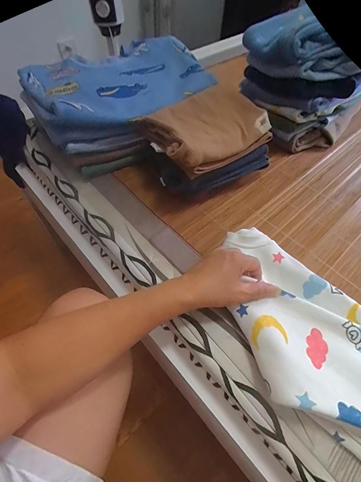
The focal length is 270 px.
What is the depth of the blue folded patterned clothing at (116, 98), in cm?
54.9
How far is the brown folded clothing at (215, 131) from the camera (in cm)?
48.8
